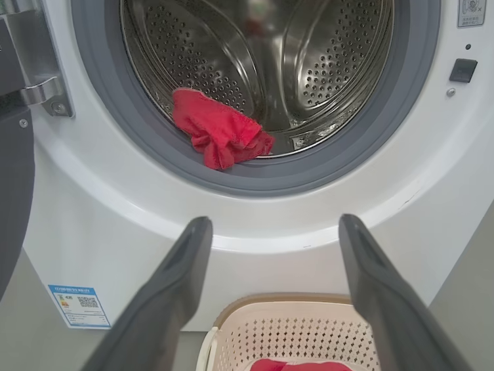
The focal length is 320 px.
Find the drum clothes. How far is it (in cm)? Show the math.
Location: (218, 131)
Opposite edges: (172, 111), (256, 157)
Size in the image = √((256 - 172)² + (157 - 111)²) = 96 px
Real size ≈ 12.1 cm
Depth = focal length · real size / size in the image = 320 · 12.1 / 96 = 40.3 cm
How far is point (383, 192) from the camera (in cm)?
40.0
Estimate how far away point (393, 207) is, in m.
0.406
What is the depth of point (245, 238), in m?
0.447
